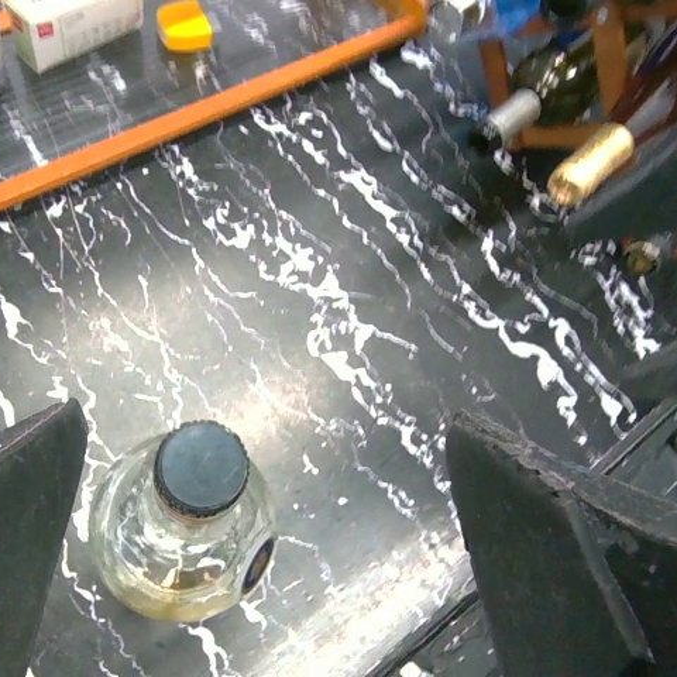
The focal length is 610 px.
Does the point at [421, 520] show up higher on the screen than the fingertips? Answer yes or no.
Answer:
No.
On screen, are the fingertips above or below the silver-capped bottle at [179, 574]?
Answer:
Above.
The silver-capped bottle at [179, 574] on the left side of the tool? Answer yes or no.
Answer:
Yes.
